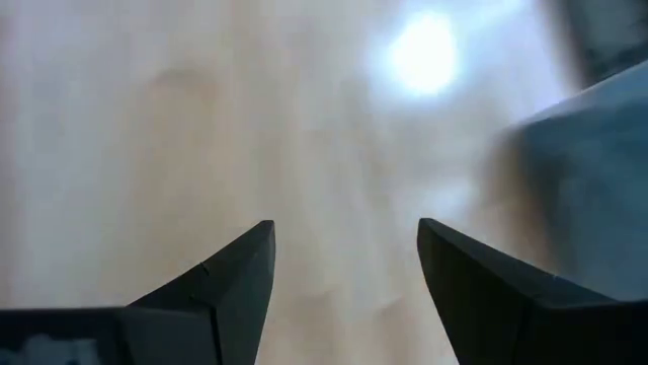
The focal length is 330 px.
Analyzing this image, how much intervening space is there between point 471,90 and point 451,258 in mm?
251

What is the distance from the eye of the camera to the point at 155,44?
6.71 inches

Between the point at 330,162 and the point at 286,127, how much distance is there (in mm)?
35

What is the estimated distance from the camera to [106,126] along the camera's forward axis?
0.152m

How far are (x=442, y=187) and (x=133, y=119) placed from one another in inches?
8.18

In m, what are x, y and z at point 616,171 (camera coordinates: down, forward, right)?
(-0.009, 0.262, 0.238)

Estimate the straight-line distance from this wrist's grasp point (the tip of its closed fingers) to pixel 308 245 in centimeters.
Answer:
8.3

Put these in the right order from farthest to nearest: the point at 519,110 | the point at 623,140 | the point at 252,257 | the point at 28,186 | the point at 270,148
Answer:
1. the point at 519,110
2. the point at 623,140
3. the point at 270,148
4. the point at 28,186
5. the point at 252,257

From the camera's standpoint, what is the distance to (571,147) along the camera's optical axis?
0.287 metres

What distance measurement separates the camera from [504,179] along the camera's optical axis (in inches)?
11.33

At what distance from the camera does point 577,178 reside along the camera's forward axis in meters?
0.286

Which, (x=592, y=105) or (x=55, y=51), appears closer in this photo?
(x=55, y=51)

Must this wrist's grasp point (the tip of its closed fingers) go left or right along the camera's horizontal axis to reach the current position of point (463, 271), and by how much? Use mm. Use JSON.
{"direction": "right", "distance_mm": 24}

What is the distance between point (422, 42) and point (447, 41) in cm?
3.2

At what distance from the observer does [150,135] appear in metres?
0.160

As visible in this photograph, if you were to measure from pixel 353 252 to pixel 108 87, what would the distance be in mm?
157

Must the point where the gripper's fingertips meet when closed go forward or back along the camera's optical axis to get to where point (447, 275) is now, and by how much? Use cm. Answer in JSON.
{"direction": "back", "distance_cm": 2.2}

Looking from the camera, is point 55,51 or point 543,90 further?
point 543,90

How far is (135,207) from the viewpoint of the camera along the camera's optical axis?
0.151 metres

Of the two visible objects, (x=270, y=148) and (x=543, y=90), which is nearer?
(x=270, y=148)

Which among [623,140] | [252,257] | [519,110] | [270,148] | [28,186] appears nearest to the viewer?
[252,257]

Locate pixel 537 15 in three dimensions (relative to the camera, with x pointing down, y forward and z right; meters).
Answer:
(-0.197, 0.383, 0.255)

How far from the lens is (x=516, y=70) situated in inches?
13.20

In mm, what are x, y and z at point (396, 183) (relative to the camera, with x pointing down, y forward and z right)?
(0, 228, 52)

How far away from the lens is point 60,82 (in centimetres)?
14.7

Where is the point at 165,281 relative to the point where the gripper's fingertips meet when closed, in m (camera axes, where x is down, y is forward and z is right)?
(0.027, 0.041, -0.082)

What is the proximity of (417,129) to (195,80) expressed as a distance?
159mm
